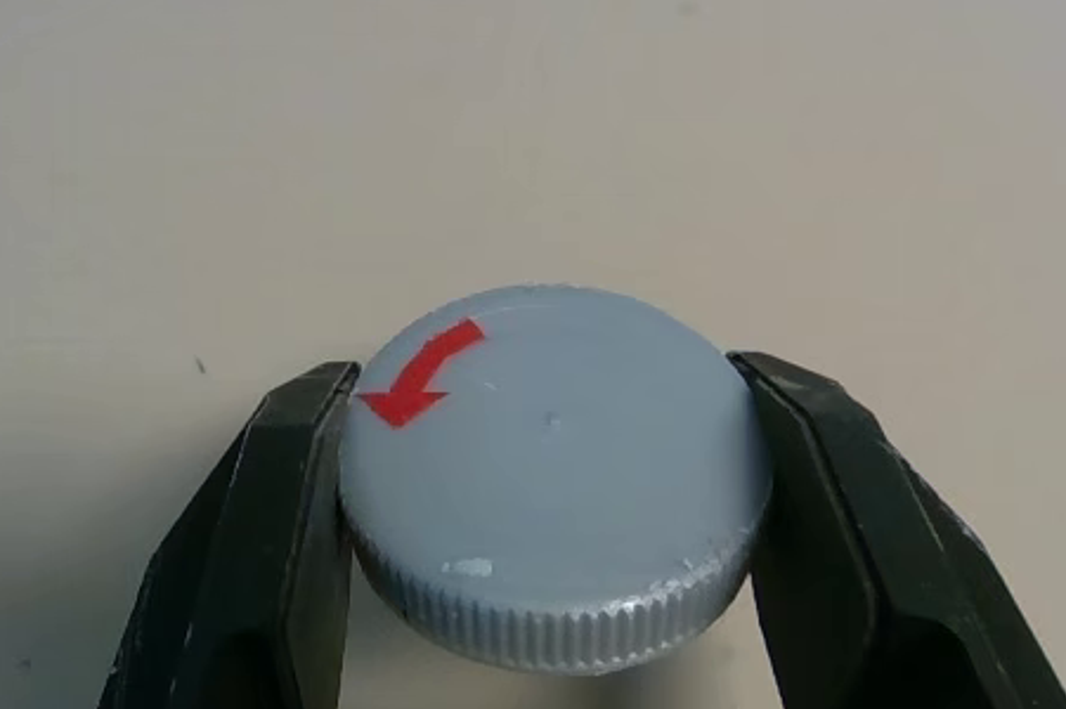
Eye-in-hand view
The breadth of the cap seen at (556, 471) is about 48mm.
The distance from the red arrow seen at (417, 379) to the cap seen at (556, 471) is 21mm.
